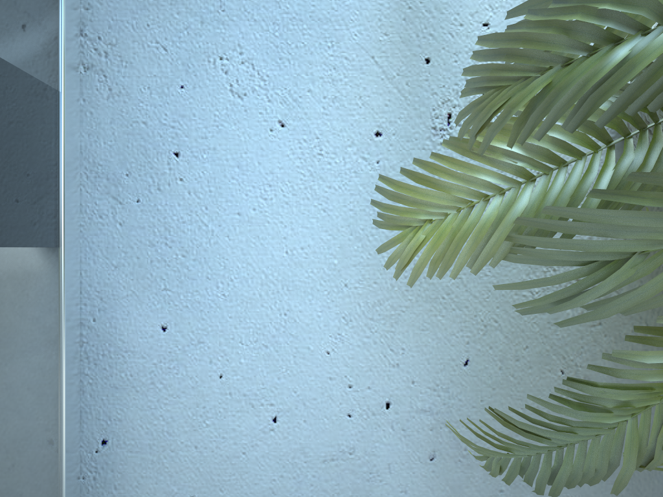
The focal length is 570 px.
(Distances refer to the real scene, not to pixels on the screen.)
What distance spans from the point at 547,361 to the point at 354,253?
1.24ft

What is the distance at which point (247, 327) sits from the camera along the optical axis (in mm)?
979

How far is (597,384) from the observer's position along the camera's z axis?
571mm

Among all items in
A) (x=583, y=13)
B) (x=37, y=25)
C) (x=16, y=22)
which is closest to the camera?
(x=583, y=13)

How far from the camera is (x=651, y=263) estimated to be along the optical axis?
475 mm

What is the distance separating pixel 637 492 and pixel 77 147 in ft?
3.66

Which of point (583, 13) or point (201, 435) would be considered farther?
point (201, 435)

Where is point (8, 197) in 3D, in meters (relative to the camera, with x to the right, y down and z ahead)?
(-0.43, -0.07, 0.77)

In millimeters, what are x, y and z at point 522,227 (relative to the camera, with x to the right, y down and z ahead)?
(187, -21, 563)

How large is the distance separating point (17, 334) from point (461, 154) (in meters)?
0.64

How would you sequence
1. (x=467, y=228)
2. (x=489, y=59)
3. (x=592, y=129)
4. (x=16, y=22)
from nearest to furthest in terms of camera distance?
(x=489, y=59) < (x=592, y=129) < (x=467, y=228) < (x=16, y=22)

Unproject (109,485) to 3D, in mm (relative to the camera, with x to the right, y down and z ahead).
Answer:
(-379, 405, 979)

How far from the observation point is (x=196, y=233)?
98cm

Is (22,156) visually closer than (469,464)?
Yes

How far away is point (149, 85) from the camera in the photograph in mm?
979

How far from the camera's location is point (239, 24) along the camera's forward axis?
0.98m

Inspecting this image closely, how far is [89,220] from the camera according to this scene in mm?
979

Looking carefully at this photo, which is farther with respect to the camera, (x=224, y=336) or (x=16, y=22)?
(x=224, y=336)

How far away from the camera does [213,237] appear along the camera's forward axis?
0.98 m

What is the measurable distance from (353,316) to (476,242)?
43 centimetres

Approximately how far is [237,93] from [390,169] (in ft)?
0.95

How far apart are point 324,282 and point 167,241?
0.28 metres

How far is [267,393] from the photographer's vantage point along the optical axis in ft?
3.21
